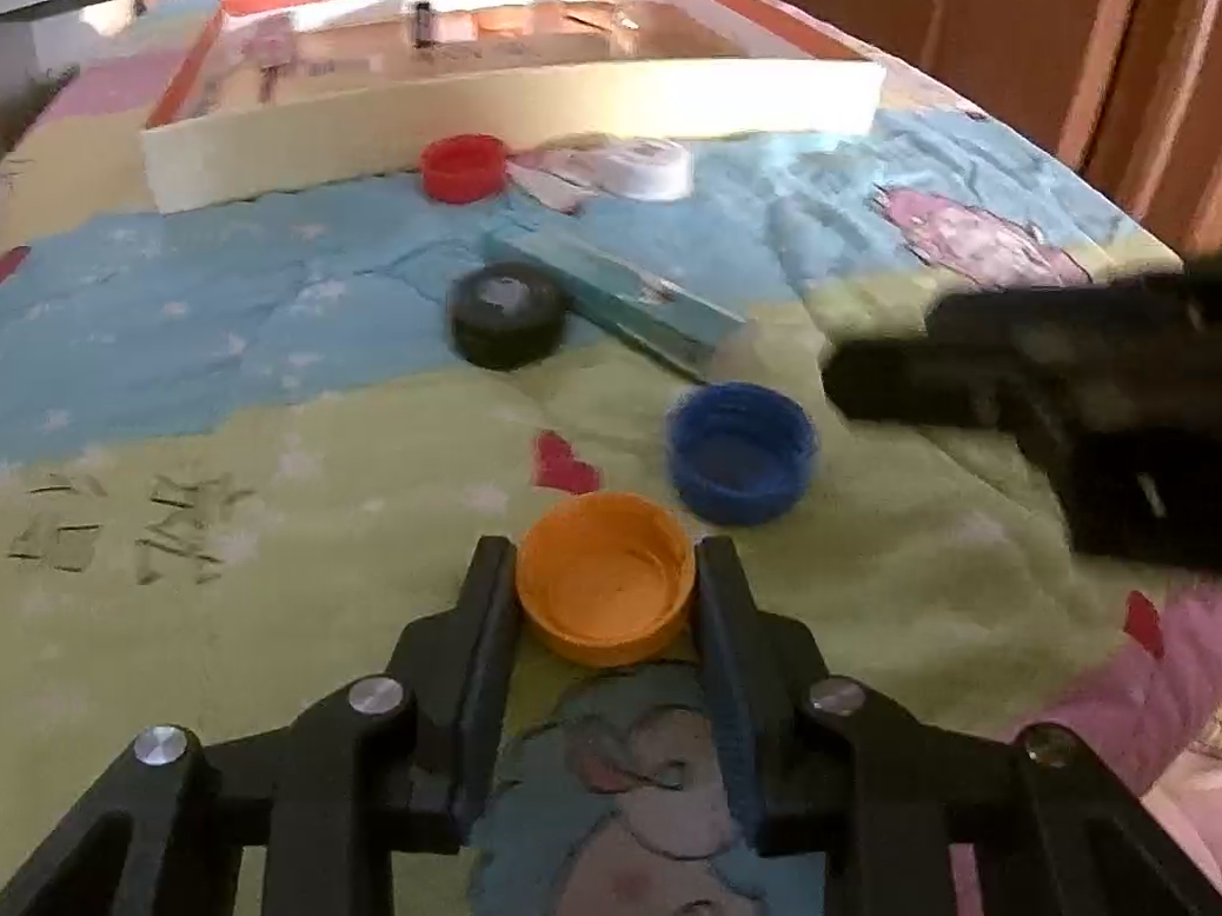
If a fog effect that thickens with distance were added to this image, which of the blue cap at (744, 444) or the red cap at (463, 167) would look more washed out?
A: the red cap B: the blue cap
A

Along the image's horizontal, which way should someone push the blue cap at (744, 444) to move it toward the red cap at (463, 167), right or left?
A: left B: right
A

To stretch a string straight from the camera to one object, which needs the longer string, the red cap at (463, 167) or the blue cap at (744, 444)?
A: the blue cap B: the red cap
B

